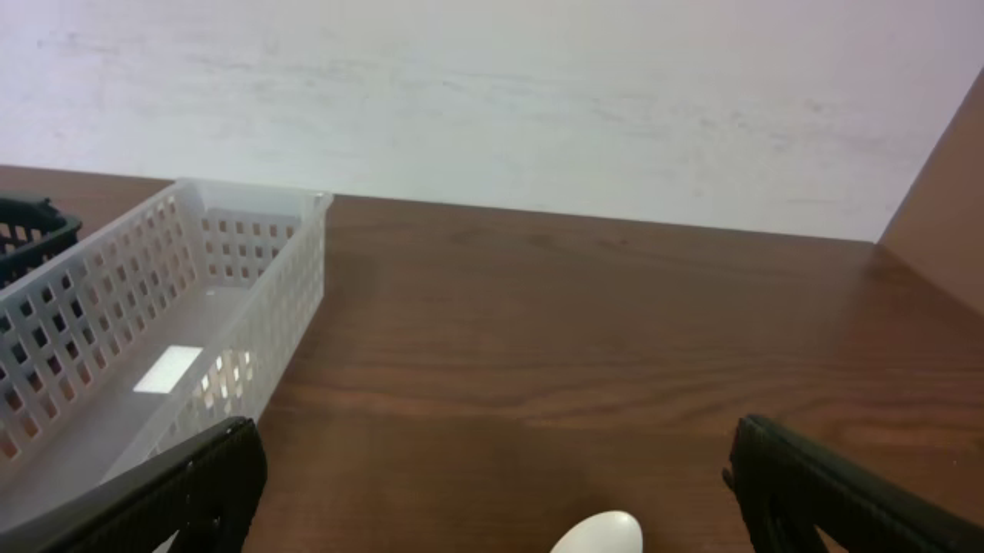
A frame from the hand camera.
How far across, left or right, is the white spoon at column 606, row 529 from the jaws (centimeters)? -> right by 6.0
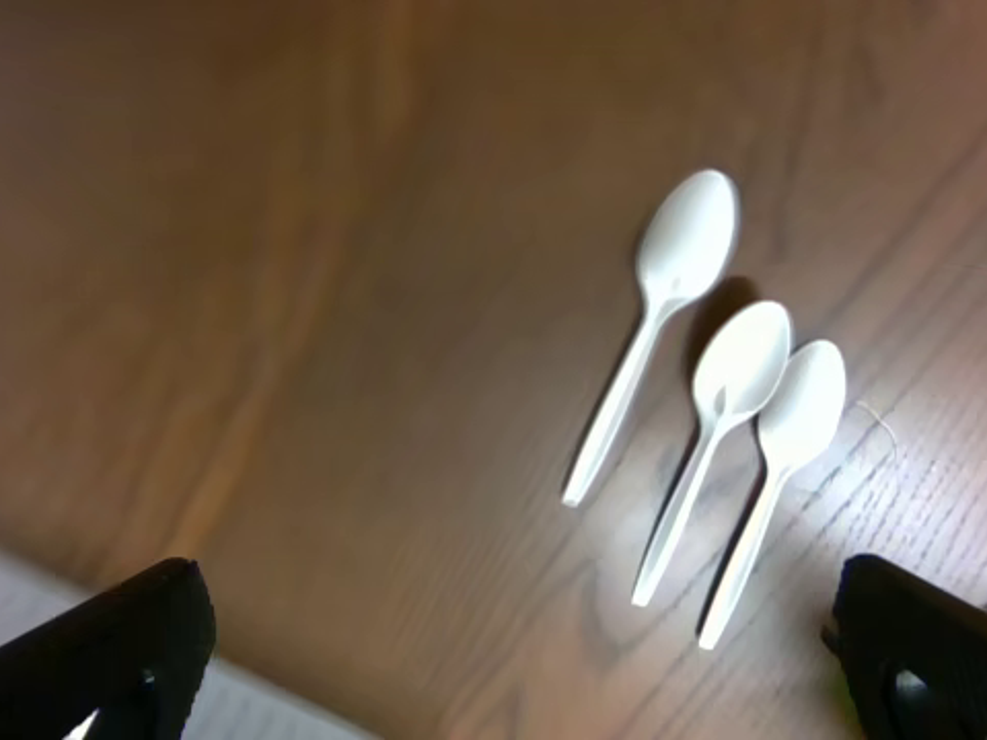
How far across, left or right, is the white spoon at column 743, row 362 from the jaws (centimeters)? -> right by 10.5
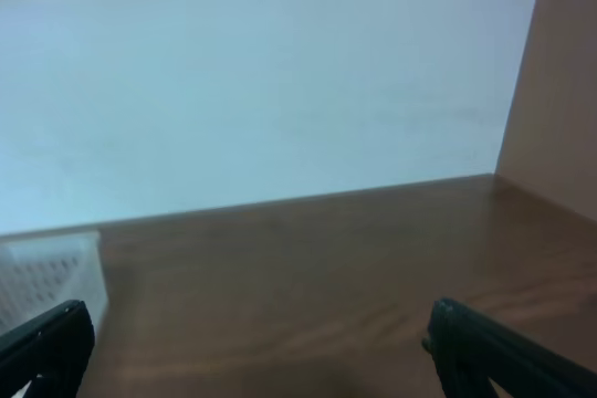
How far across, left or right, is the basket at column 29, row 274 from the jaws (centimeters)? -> left by 26.3
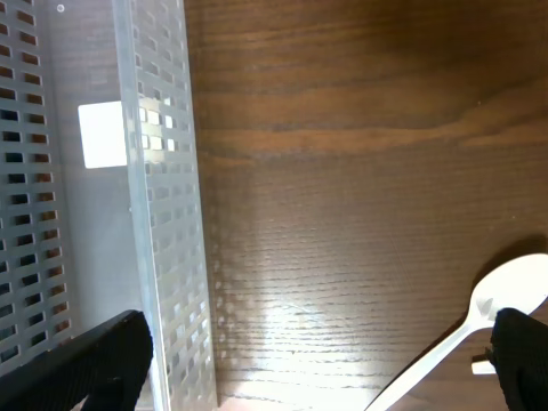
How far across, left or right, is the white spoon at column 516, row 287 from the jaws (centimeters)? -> right by 13.1
